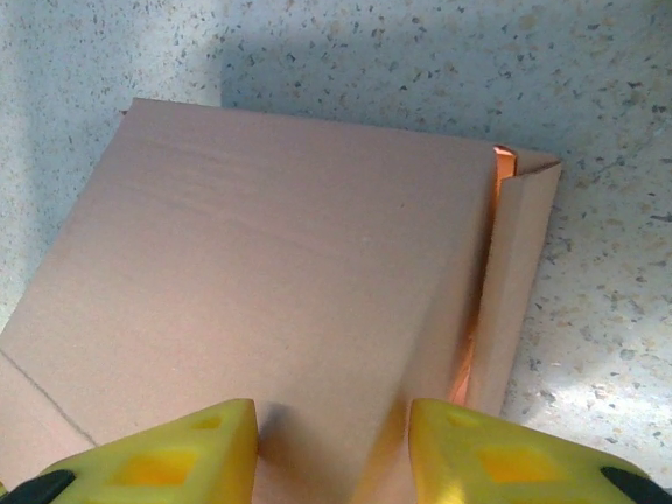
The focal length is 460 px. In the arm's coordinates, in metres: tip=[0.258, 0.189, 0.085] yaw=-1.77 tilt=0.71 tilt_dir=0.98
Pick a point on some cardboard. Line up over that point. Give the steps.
Cardboard: at (286, 263)
Where the gripper would land: (332, 422)
Gap right in the image ≈ -0.024 m
Gap up in the image ≈ 0.028 m
Image right, in the arm's axes = (cos(yaw), sin(yaw)) = (cos(-1.77), sin(-1.77)) = (-0.198, -0.980)
Image up, in the arm's axes = (-sin(yaw), cos(yaw)) = (0.980, -0.198)
Move = gap right × image right + gap up × image up = -0.024 × (-0.198, -0.980) + 0.028 × (0.980, -0.198) = (0.032, 0.018) m
New position = tip + move = (0.258, 0.189) + (0.032, 0.018) = (0.290, 0.207) m
Distance to move = √(0.032² + 0.018²) = 0.037 m
Lined up already (within 0.02 m)? 0.037 ≥ 0.02, so no
